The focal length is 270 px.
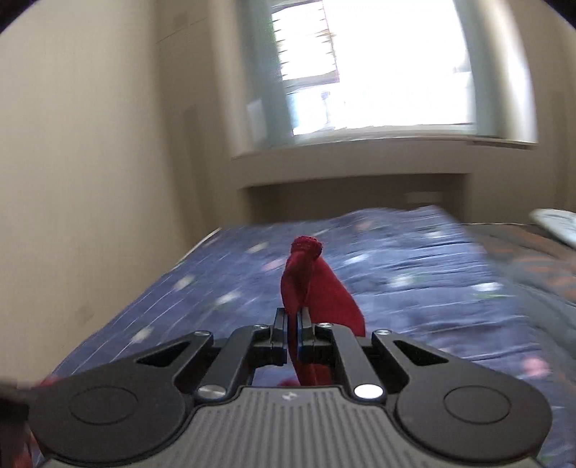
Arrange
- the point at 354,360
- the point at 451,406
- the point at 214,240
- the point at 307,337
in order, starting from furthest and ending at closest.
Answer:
the point at 214,240 → the point at 307,337 → the point at 354,360 → the point at 451,406

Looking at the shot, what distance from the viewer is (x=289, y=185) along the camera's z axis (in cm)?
190.0

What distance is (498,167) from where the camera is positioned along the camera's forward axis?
107.3 cm

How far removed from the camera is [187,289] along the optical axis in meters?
0.679

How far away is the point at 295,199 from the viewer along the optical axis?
76.03 inches

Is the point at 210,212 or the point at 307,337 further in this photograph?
the point at 210,212

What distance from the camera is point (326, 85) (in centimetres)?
180.5

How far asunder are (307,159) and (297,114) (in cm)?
54.1

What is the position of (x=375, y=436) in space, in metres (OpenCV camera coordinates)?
(0.017, 0.037, 0.042)

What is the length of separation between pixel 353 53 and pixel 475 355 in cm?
211.0

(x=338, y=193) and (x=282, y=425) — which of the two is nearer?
(x=282, y=425)

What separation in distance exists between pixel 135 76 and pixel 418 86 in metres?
2.032

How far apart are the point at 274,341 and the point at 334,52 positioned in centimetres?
220.6

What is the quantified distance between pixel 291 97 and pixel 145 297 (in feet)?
5.299

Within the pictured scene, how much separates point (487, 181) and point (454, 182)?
0.333 m

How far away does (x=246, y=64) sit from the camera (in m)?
1.552

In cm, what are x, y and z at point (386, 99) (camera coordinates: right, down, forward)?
(74.0, -117.1, 173.5)

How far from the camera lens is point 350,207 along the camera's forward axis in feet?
6.038

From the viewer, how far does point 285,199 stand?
1.958m

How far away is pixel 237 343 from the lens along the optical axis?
0.082m

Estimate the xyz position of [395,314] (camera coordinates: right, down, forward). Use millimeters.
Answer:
(187, 116, 447)

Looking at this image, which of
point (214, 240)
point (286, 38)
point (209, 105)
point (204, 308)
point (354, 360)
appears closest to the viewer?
point (354, 360)

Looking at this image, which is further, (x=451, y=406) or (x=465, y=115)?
(x=465, y=115)
